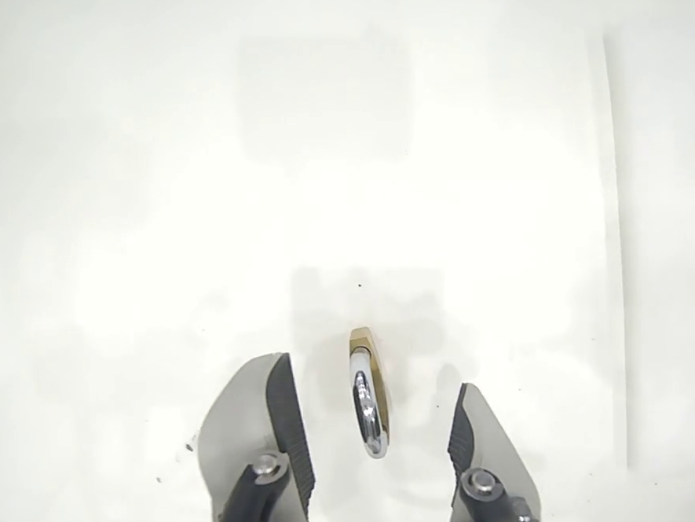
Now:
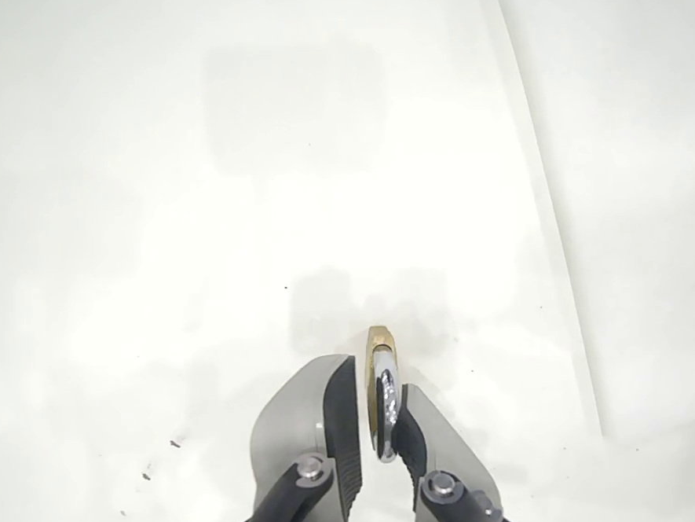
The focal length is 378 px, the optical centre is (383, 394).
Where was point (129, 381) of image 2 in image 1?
[177, 348]
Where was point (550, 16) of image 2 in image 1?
[651, 63]
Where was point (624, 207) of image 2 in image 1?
[685, 255]
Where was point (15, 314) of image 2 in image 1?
[68, 262]
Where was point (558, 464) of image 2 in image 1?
[580, 487]
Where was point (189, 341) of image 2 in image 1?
[247, 318]
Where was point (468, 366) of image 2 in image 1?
[514, 383]
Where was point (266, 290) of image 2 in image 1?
[334, 279]
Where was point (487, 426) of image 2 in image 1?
[521, 442]
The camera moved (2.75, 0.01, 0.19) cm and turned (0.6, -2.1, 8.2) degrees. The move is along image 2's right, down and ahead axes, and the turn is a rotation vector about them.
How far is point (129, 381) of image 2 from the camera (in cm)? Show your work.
Match in image 1: (177, 348)
Lens distortion: too large to triangulate
Depth by eye: about 16.5 cm
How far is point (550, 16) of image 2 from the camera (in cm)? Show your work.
Match in image 1: (651, 63)
Lens distortion: too large to triangulate
Depth by eye: about 13.2 cm
